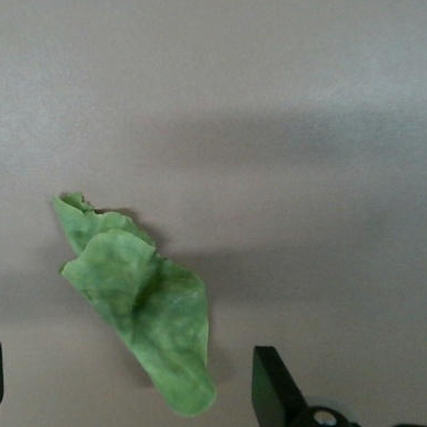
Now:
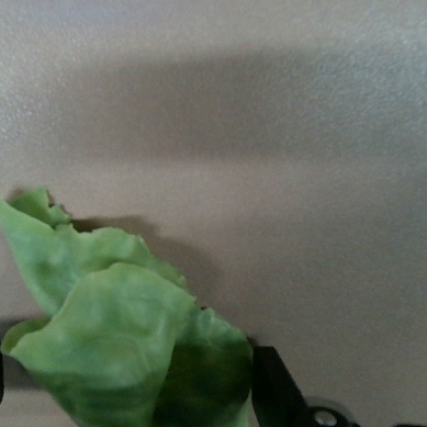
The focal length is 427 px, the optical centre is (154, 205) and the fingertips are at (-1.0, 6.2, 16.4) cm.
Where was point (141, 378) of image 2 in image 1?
[124, 284]
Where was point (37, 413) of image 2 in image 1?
[72, 320]
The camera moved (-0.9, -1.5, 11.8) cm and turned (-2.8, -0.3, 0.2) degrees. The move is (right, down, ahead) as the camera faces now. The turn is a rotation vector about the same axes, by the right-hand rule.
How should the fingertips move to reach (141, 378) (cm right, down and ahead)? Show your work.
Match in image 1: (124, 284)
Lens distortion: small
Without the rotation = (124, 284) rotated by (2.8, 0.3, -0.2) degrees = (127, 263)
Parallax in y = 263 − 378 = -115 px
Pixels from centre = 263 − 205 = 58 px
Depth = (focal length × move down − pixels from centre × move ahead) ÷ parallax = (427 × (-1.5) − 58 × 11.8) ÷ (-115) = (-640.5 − 684.4) ÷ (-115) = -1324.9 ÷ (-115) = 11.5 cm
Right of the camera = (x − centre x) × depth ÷ focal length = (141 − 154) × 11.5 ÷ 427 = -0.4 cm
Down from the camera = (y − centre y) × depth ÷ focal length = (378 − 205) × 11.5 ÷ 427 = 4.7 cm
From the fingertips = (right, down, depth) − fingertips = (-0.4, 4.7, 11.5) − (-1.0, 6.2, 16.4) = (0.6, -1.5, -4.9) cm
Between the fingers? no
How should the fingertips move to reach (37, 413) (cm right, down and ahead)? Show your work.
Match in image 1: (72, 320)
Lens distortion: small
Without the rotation = (72, 320) rotated by (2.8, 0.3, -0.2) degrees = (76, 298)
Parallax in y = 298 − 413 = -115 px
Pixels from centre = 298 − 205 = 93 px
Depth = (focal length × move down − pixels from centre × move ahead) ÷ parallax = (427 × (-1.5) − 93 × 11.8) ÷ (-115) = (-640.5 − 1097.4) ÷ (-115) = -1737.9 ÷ (-115) = 15.1 cm
Right of the camera = (x − centre x) × depth ÷ focal length = (37 − 154) × 15.1 ÷ 427 = -4.1 cm
Down from the camera = (y − centre y) × depth ÷ focal length = (413 − 205) × 15.1 ÷ 427 = 7.4 cm
From the fingertips = (right, down, depth) − fingertips = (-4.1, 7.4, 15.1) − (-1.0, 6.2, 16.4) = (-3.1, 1.2, -1.3) cm
Between the fingers? maybe
